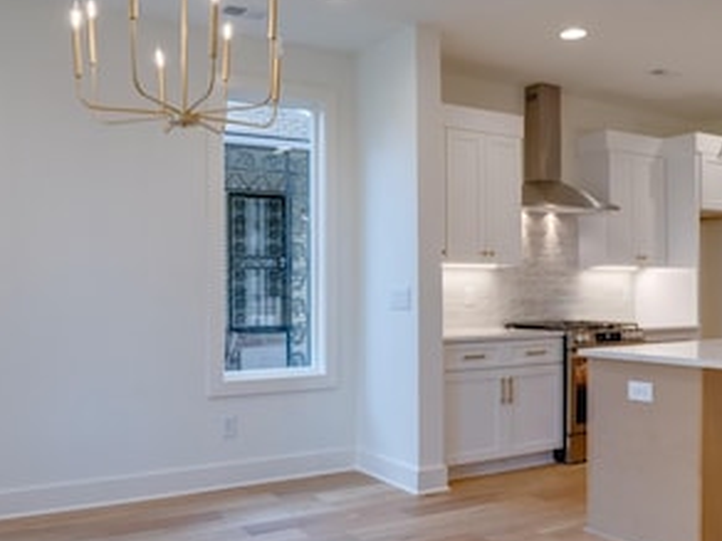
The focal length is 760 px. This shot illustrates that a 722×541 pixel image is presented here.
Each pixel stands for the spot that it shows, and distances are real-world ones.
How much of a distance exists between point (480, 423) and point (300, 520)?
1.51m

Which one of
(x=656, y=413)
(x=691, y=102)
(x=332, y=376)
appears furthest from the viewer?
(x=691, y=102)

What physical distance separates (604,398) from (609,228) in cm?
264

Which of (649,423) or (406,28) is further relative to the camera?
(406,28)

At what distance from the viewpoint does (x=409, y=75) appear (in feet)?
15.2

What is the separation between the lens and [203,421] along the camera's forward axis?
453cm

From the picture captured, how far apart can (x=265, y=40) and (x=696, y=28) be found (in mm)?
2603

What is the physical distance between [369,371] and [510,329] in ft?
3.78

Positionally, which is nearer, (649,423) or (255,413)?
(649,423)

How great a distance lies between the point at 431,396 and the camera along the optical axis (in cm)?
460

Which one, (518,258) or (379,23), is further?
(518,258)

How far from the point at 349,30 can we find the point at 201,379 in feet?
7.52

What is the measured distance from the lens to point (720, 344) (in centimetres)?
414

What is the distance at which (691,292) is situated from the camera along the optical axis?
639 centimetres

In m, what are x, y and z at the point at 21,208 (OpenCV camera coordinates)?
(-1.82, -0.32, 4.05)

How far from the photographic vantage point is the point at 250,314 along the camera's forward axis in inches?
190

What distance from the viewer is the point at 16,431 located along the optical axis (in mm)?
4009

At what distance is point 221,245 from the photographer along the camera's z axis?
4.60 metres

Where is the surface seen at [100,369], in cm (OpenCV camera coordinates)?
(-147, 56, 423)

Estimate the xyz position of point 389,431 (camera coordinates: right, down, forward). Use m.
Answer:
(0.18, 1.03, 4.79)

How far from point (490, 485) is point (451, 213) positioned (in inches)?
70.2

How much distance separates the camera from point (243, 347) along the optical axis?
189 inches

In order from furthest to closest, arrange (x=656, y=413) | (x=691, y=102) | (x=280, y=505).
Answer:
(x=691, y=102) > (x=280, y=505) > (x=656, y=413)
